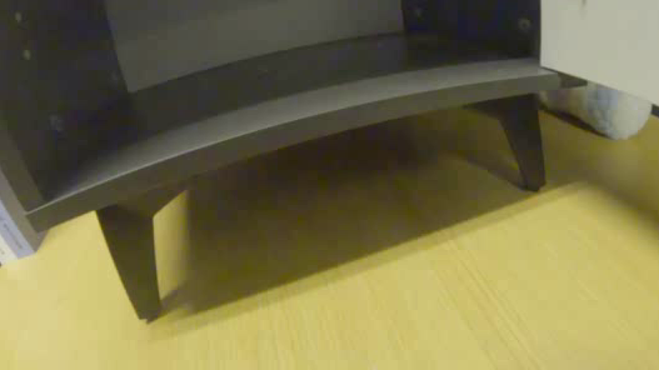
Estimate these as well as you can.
Need depth of pixel (570, 354) from the camera. No need to be exact. Say it as you would aloud.
seventeen centimetres

What's the range from the camera to pixel (644, 55)? No need to be exact. Say it as you would aloud.
seventeen centimetres

Could you estimate how far pixel (405, 81) is from the camera? No need to be exact. Say it as you would aloud.
twenty-four centimetres

In this image, is pixel (120, 178) over 10 centimetres away from the camera? True or false?
true

Say the depth of pixel (158, 338). No need to be exact. Say it as you would aloud.
twenty-four centimetres

Please determine how far apart pixel (644, 55) and pixel (405, 81) are. No need to be exact. Say it as you would aloud.
fourteen centimetres

In this picture, how far from the camera is pixel (224, 190)? No need to be exact. Say it as you would aloud.
forty centimetres

please estimate depth for pixel (377, 240)
No need to be exact. Say it as you would aloud.
twenty-nine centimetres

